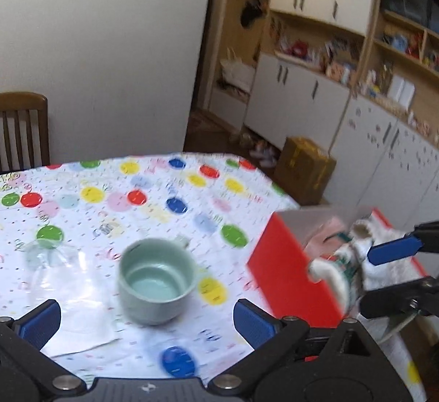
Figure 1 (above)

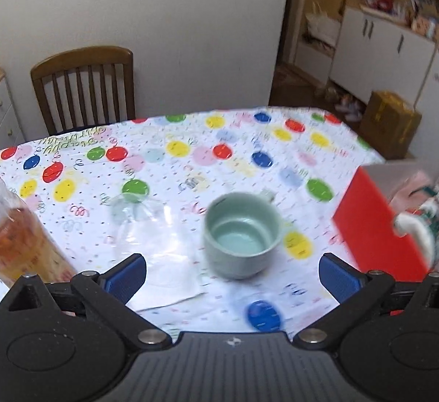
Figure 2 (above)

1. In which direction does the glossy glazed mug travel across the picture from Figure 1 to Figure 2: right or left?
Right.
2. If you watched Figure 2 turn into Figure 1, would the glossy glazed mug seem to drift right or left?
Left.
